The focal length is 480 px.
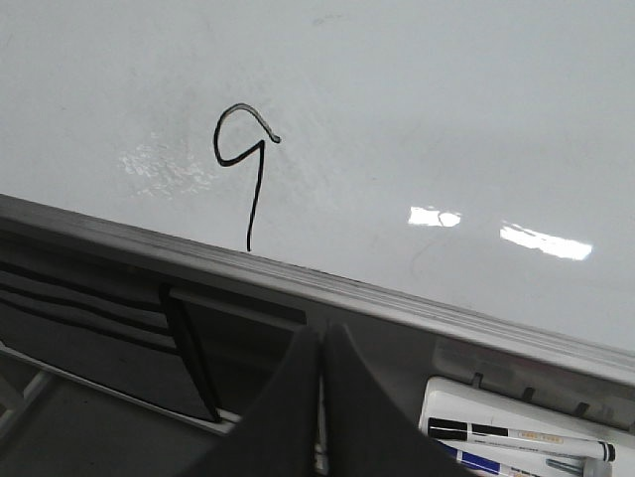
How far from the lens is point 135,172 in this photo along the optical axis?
36.8 cm

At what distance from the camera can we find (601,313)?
0.278 metres

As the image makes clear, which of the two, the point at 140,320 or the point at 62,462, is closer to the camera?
the point at 140,320

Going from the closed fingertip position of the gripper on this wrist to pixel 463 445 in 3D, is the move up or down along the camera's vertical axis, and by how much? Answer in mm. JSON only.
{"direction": "down", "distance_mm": 145}

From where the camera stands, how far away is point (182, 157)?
1.164 feet

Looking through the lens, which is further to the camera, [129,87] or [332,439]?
[129,87]

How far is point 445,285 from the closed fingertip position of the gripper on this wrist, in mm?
202

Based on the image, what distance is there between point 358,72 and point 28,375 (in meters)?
1.163

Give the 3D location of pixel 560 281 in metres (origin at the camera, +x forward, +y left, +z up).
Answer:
(0.283, -0.138, -0.031)

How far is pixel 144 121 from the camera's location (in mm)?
362

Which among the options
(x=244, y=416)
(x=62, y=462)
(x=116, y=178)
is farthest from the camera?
(x=62, y=462)

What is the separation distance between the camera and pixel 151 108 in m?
0.359

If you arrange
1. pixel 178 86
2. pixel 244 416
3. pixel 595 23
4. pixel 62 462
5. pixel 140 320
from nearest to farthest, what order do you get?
1. pixel 244 416
2. pixel 595 23
3. pixel 178 86
4. pixel 140 320
5. pixel 62 462

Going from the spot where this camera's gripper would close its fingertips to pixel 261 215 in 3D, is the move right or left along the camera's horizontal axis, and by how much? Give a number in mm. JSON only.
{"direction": "left", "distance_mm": 43}

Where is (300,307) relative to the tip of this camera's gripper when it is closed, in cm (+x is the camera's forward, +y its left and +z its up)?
(25.7, 1.7, -2.9)

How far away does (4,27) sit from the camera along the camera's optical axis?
39.1cm

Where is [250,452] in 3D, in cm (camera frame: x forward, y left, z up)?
(6.7, 1.0, -3.1)

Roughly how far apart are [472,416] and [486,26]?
304 millimetres

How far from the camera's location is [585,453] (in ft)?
1.265

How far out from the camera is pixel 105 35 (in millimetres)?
364

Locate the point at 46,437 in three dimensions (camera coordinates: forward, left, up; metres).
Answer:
(1.145, 0.644, -0.490)

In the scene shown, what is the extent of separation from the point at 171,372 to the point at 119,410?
0.701 metres

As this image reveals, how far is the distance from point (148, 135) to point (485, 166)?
0.239m

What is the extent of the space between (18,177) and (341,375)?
406 millimetres

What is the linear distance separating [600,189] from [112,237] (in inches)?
13.10

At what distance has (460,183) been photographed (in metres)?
0.295

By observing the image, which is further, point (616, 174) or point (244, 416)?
point (616, 174)
